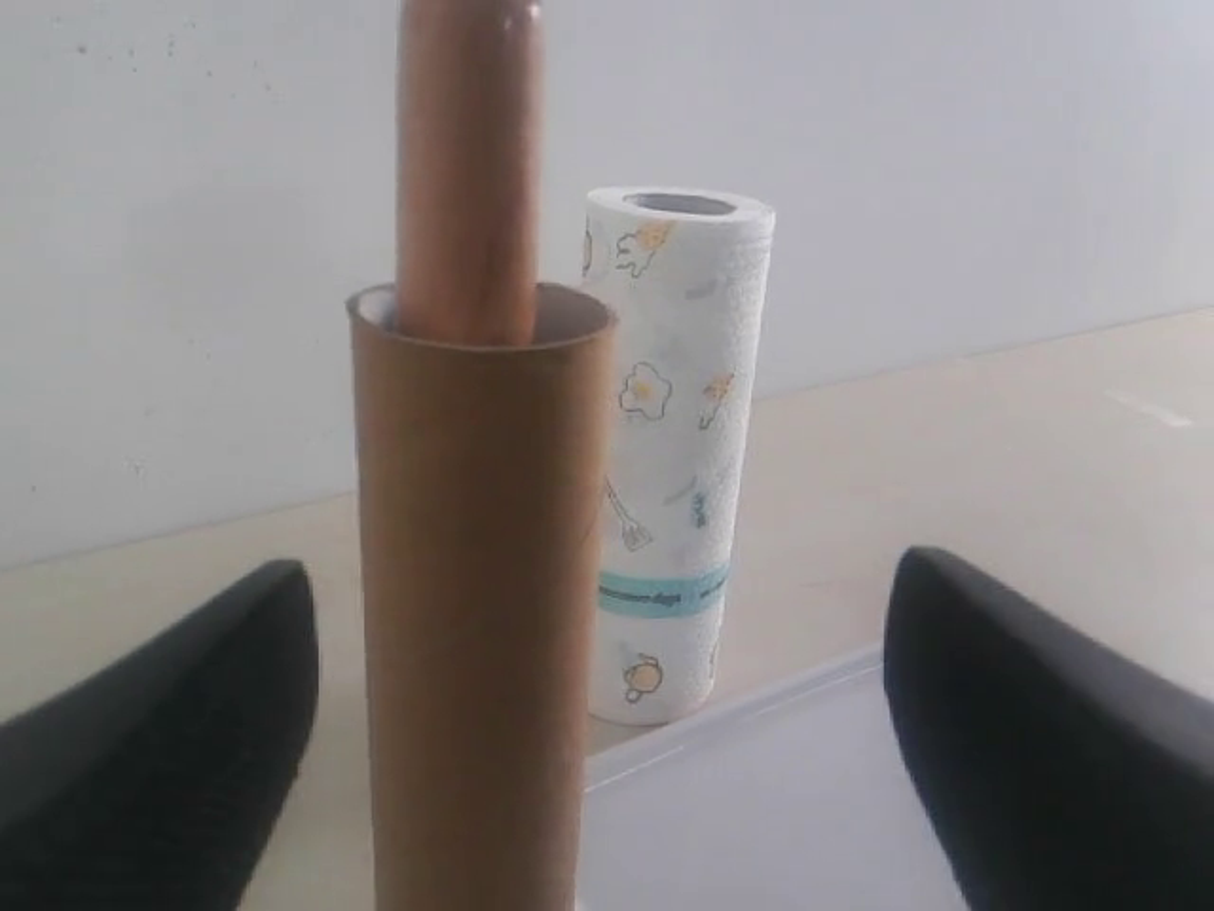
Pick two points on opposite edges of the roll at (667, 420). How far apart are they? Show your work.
Physical size ~ 25.0 cm
Edges: (649, 726), (681, 190)
Apparent size = sqrt((681 - 649)**2 + (726 - 190)**2) = 537 px
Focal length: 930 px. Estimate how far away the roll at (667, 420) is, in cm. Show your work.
Distance from the camera = focal length * physical size / apparent size = 930 * 25.0 / 537 = 43.3 cm
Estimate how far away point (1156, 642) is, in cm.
53.8
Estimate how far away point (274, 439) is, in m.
0.585
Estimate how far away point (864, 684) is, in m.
0.486
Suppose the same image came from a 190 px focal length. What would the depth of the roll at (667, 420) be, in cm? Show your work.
Distance from the camera = focal length * physical size / apparent size = 190 * 25.0 / 537 = 8.8 cm
